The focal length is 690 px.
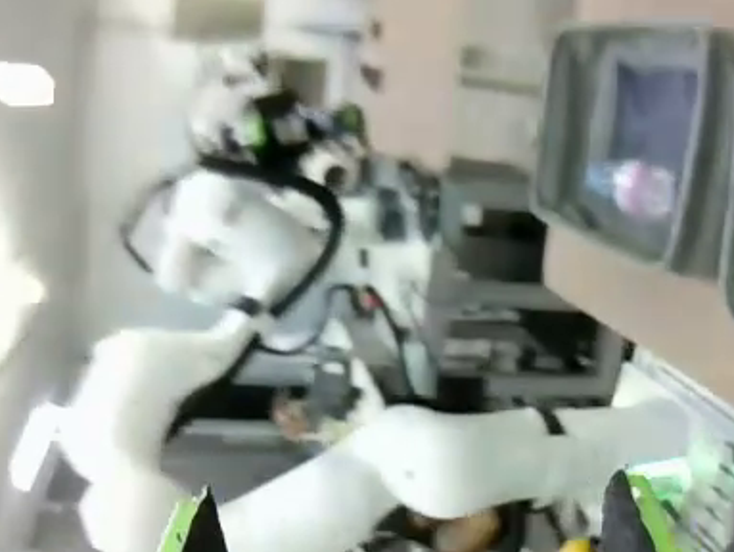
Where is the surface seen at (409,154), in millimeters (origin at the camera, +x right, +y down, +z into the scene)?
(125, -364, 2078)

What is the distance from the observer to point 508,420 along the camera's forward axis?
80.0 cm

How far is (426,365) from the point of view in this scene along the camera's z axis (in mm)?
1927

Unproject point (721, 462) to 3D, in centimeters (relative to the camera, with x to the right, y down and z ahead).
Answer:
(41.8, 21.4, 73.3)

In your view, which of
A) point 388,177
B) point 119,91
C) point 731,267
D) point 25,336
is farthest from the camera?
point 119,91

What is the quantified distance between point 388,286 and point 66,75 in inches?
150.40

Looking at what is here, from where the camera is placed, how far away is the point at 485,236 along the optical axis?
2539 millimetres

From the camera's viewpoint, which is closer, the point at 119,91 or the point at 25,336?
the point at 25,336

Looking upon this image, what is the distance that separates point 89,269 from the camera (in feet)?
17.498

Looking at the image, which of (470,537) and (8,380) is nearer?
(470,537)

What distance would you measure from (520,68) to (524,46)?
4.02 inches

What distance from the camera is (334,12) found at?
526.8 cm

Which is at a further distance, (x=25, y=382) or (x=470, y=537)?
(x=25, y=382)

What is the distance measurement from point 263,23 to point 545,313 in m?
3.831

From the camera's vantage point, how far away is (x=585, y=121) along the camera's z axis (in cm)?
80.2

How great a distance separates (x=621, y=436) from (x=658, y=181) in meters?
0.341

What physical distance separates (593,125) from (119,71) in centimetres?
496.8

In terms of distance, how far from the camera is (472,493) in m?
0.716

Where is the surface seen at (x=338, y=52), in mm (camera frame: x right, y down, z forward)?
(-227, -1763, 5360)

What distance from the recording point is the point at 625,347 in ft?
6.999

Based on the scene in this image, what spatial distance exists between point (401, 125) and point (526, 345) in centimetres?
83.3

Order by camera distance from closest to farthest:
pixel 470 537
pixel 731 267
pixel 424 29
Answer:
pixel 731 267 → pixel 424 29 → pixel 470 537

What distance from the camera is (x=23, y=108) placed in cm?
384.9
